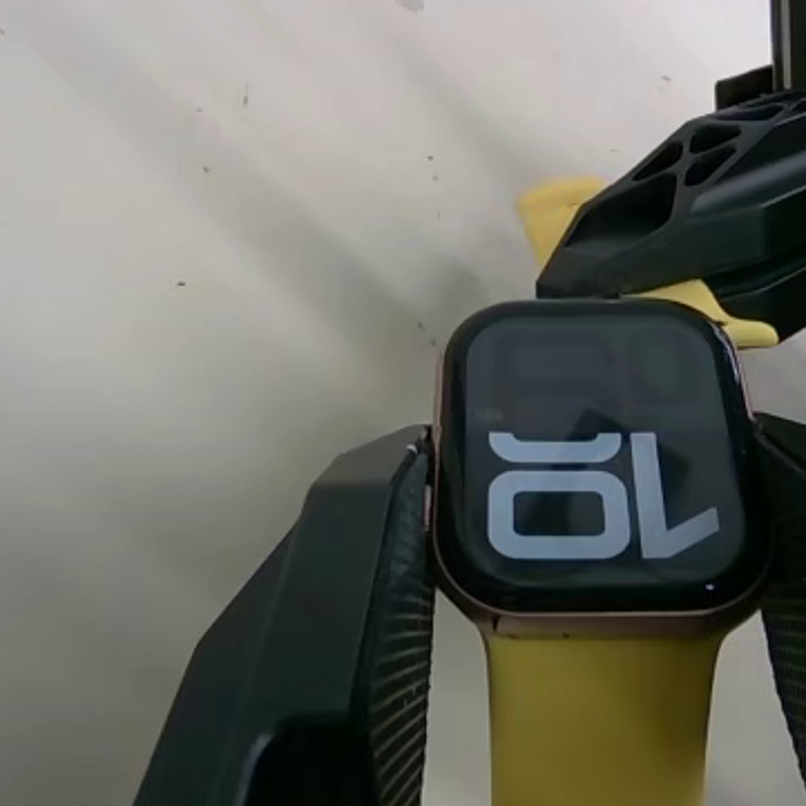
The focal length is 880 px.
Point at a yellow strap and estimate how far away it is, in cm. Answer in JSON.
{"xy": [597, 720], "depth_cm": 8.7}
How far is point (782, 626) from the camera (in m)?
0.087
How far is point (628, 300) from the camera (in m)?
0.106
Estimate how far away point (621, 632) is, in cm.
8.5
